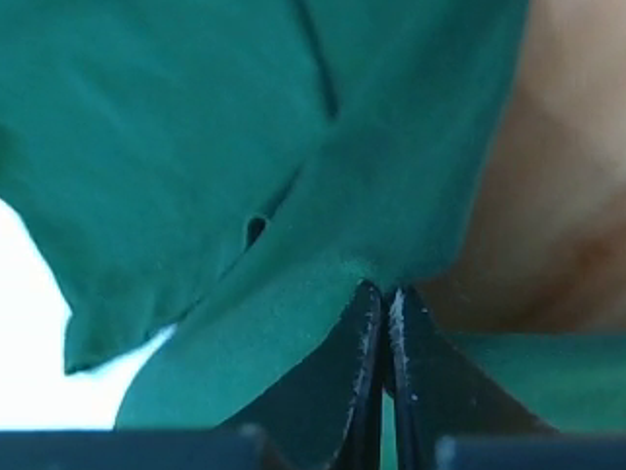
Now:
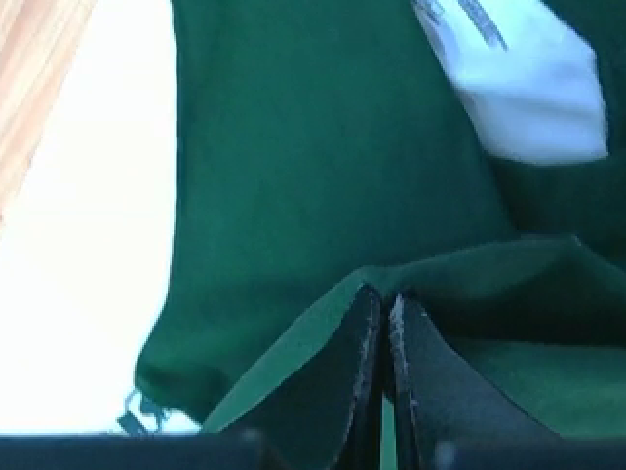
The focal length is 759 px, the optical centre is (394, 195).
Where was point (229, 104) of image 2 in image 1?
out of view
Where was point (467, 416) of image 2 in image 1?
on the gripper
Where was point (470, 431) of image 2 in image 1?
on the gripper
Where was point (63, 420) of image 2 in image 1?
out of view
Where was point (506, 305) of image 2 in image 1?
moved
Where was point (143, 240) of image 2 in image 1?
out of view
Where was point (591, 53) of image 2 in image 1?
out of view
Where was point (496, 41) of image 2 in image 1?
out of view
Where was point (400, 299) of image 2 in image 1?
on the gripper
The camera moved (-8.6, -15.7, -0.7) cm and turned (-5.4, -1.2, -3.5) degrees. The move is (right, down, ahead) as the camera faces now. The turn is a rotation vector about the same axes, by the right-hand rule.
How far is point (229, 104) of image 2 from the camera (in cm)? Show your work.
Same point in image 1: out of view, so can't triangulate
Estimated depth: about 28.4 cm
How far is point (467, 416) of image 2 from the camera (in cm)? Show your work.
Same point in image 1: it moves with the camera, so can't triangulate
Estimated depth: about 8.2 cm
